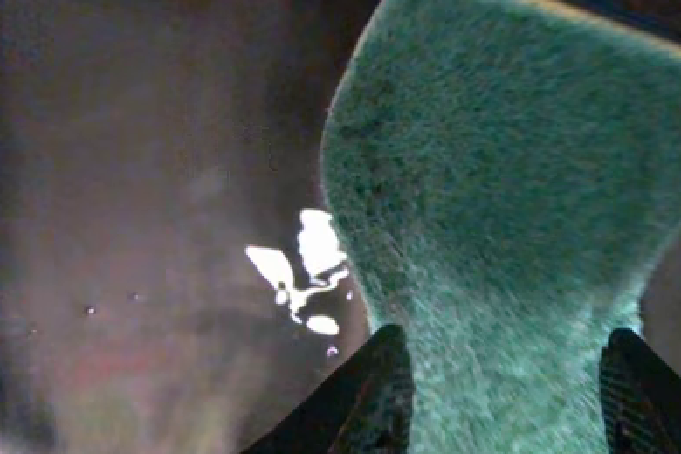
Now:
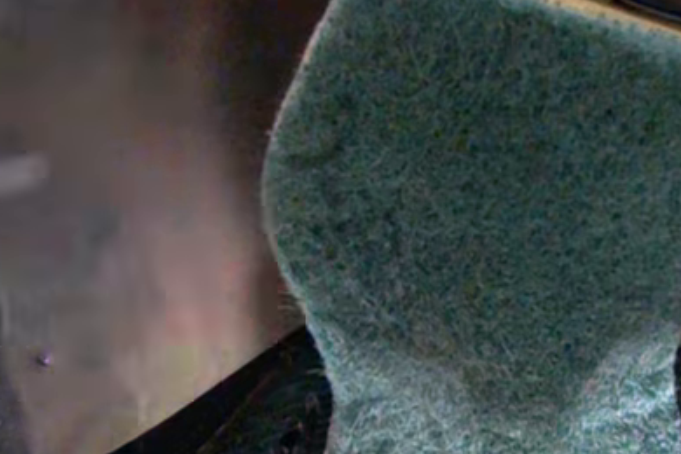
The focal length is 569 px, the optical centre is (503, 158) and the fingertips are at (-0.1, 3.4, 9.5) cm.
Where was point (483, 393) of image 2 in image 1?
[491, 338]
